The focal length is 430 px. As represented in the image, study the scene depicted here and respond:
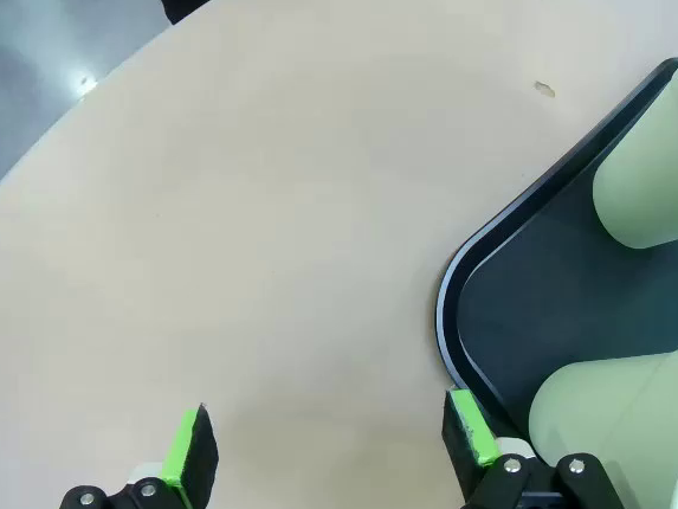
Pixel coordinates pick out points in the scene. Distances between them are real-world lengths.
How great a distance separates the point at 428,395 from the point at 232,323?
123 mm

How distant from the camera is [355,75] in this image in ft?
0.908

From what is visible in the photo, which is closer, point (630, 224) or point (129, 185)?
point (630, 224)

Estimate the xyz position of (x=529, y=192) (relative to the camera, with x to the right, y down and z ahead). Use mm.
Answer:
(113, -37, 236)

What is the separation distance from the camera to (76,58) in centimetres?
137.2

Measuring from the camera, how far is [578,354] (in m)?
0.224

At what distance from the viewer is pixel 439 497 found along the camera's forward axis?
8.53 inches

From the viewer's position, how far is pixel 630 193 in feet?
0.619

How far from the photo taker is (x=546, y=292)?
23.4 cm

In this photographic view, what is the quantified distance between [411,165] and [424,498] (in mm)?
201

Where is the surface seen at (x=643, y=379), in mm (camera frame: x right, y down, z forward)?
(110, 44, 123)

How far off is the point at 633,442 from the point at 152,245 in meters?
0.279

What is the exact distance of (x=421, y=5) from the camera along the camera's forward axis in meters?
0.285

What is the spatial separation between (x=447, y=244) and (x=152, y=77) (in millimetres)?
255

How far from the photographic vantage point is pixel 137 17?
54.18 inches

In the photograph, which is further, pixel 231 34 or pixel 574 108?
pixel 231 34

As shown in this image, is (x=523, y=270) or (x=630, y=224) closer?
(x=630, y=224)

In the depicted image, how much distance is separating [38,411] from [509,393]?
32.7 cm

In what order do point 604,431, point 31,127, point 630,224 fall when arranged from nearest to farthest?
point 604,431, point 630,224, point 31,127

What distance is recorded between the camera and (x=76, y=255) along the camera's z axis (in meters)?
0.272

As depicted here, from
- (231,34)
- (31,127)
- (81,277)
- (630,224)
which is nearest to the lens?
(630,224)

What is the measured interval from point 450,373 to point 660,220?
0.141m

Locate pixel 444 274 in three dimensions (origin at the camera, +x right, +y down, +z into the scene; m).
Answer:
(0.059, 0.011, 0.236)
